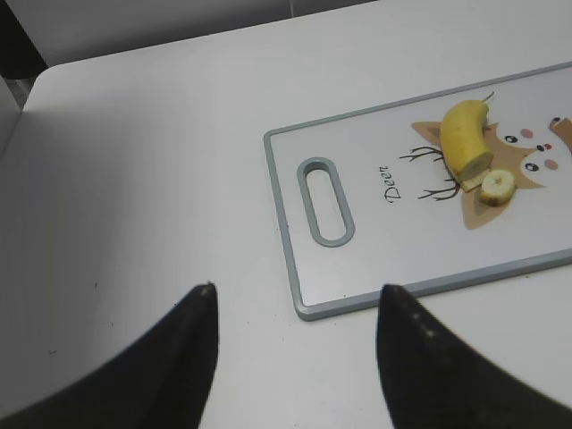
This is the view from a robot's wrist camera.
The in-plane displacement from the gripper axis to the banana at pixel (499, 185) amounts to 18 cm right and 5 cm down.
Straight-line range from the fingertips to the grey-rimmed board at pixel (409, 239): 27 cm.
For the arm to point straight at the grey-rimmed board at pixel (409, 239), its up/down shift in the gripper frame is 9 cm down.
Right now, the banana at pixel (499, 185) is 32 cm from the gripper tips.
